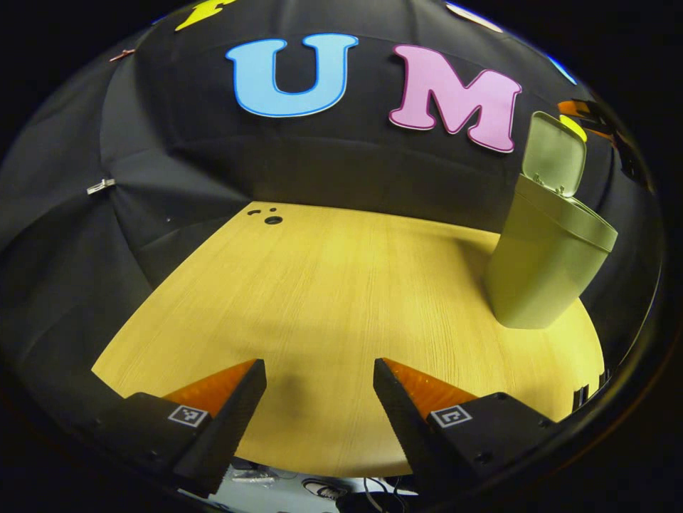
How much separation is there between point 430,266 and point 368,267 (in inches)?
6.12

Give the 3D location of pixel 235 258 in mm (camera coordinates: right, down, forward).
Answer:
(-243, 5, 485)

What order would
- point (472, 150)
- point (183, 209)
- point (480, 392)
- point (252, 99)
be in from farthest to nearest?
point (183, 209) > point (472, 150) > point (252, 99) > point (480, 392)

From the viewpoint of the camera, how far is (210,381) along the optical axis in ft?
0.32

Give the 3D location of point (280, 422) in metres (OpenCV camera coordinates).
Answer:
(-0.069, 0.234, 0.204)

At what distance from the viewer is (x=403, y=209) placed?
2.174 feet

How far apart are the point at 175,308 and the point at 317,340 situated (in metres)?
0.28

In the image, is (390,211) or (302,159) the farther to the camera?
(390,211)

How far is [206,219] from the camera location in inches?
26.90

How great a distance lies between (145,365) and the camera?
0.22 m

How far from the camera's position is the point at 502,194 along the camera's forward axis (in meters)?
0.54

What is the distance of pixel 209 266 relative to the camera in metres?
0.45

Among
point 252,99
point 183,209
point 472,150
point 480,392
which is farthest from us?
point 183,209

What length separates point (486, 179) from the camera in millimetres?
525

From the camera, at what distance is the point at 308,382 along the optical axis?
10.40 inches

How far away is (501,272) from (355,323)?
324mm

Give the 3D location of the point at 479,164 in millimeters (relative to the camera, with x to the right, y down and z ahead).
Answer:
(385, -288, 498)

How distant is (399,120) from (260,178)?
1.444ft

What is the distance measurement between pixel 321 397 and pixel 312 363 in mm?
61

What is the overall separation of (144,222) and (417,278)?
823 mm

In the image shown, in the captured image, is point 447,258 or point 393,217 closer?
point 447,258

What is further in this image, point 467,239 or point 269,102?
point 467,239

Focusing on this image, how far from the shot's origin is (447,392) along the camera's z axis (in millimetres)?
94
